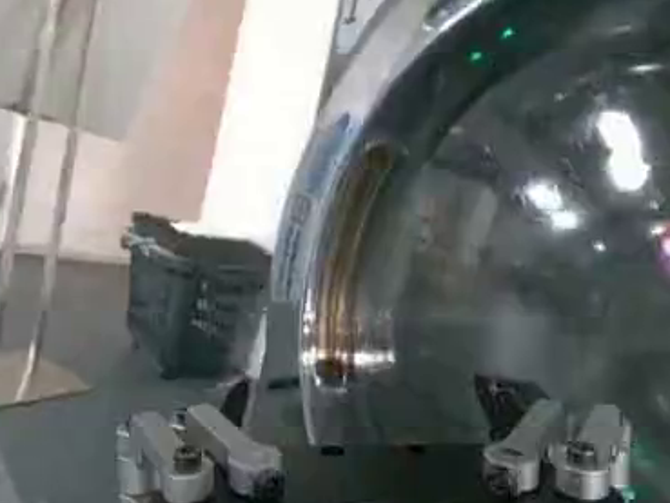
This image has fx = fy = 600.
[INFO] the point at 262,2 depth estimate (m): 2.11
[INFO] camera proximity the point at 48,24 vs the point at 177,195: point at 48,24
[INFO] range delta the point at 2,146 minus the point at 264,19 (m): 0.90
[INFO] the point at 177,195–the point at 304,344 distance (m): 3.05
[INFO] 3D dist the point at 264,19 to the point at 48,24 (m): 0.88
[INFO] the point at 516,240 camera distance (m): 0.48
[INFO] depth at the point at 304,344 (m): 0.52
